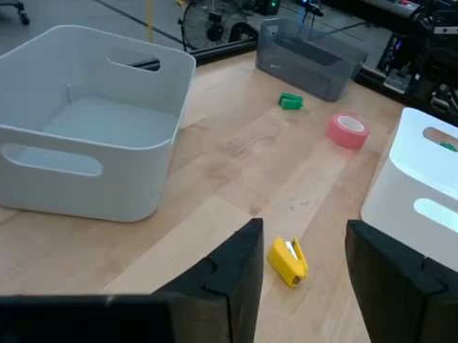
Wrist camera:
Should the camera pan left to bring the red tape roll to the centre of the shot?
No

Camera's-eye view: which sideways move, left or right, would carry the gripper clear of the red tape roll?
Left

